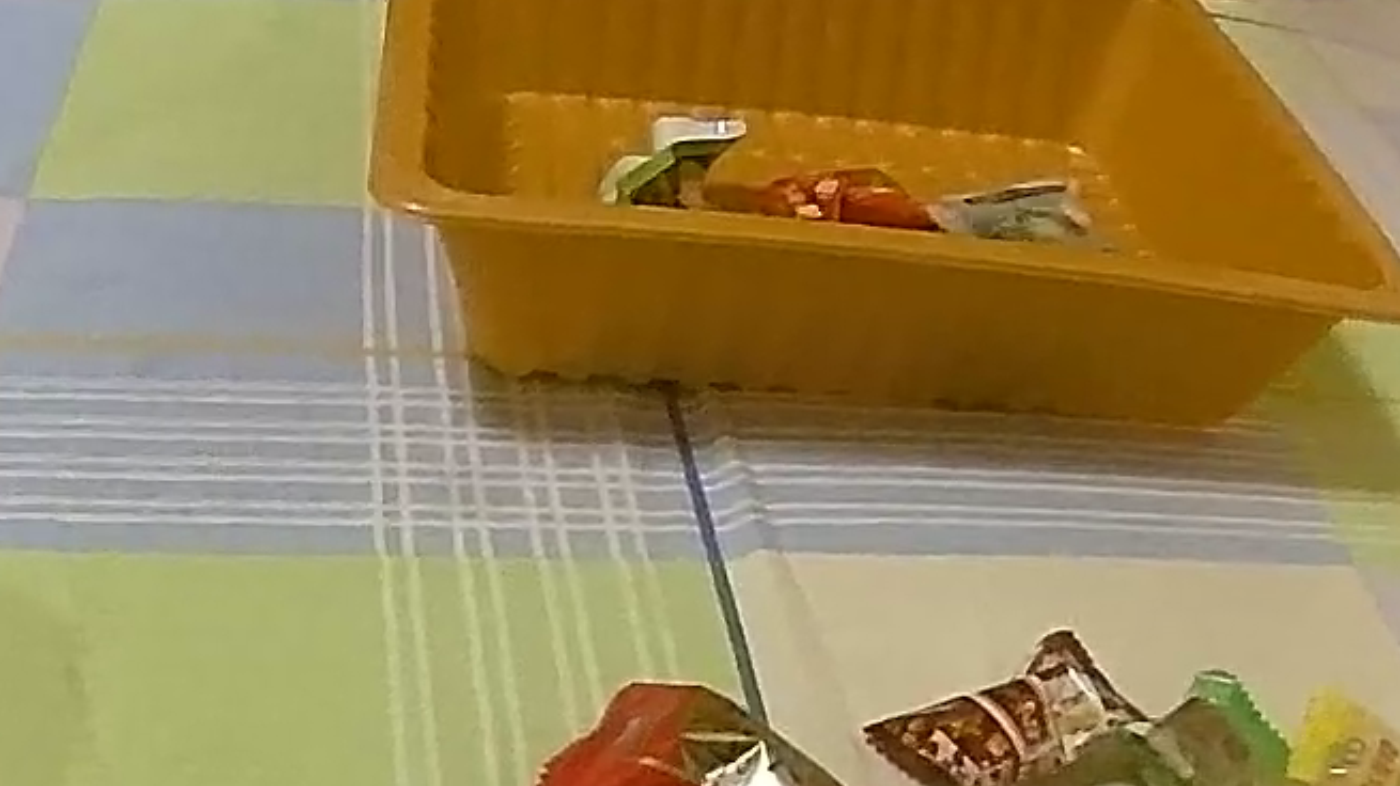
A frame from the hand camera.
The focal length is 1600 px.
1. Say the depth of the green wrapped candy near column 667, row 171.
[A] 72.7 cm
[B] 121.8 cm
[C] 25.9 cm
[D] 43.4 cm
[D] 43.4 cm
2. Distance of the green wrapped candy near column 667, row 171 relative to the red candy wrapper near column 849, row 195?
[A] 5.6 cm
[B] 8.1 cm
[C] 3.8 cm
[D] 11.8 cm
[A] 5.6 cm
